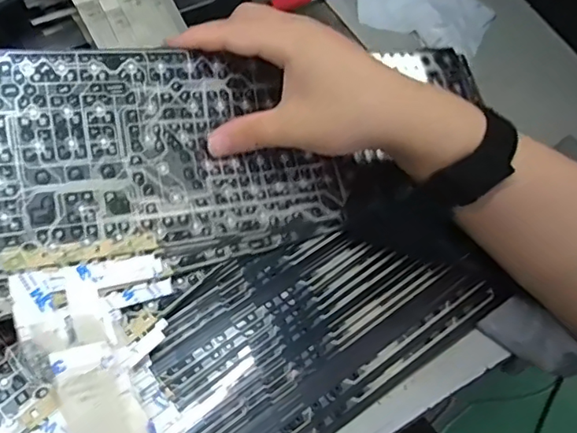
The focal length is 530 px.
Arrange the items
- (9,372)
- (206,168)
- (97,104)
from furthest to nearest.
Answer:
(206,168) → (97,104) → (9,372)

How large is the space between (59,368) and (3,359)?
1.49 inches

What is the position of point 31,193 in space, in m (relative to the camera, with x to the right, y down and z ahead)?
(-0.139, -0.012, 0.262)

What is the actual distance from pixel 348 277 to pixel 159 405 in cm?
15.0

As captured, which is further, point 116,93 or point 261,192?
point 261,192

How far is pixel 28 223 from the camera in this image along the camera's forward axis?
0.850 ft

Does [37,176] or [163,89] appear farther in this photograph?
[163,89]

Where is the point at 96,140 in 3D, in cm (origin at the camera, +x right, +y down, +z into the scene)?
(-11.2, -4.4, 28.9)

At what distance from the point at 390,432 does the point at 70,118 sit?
27.4 cm

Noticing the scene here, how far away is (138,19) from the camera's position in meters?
0.39

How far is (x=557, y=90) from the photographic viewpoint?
23.30 inches

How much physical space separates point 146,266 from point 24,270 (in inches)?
2.69

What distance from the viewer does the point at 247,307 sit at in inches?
12.82

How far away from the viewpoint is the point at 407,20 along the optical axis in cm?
53.5

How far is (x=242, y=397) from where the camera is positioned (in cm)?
30.7

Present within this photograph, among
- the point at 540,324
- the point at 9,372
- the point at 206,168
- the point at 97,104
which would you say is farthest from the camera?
the point at 540,324

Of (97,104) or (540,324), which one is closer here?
(97,104)

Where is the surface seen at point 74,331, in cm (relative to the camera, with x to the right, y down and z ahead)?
(-11.4, 6.1, 26.2)

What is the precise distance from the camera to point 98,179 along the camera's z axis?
0.29 m

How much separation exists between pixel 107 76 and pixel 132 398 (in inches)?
7.20

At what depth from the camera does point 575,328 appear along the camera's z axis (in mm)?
394

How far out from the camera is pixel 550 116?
0.60 meters

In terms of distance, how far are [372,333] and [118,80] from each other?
0.23m
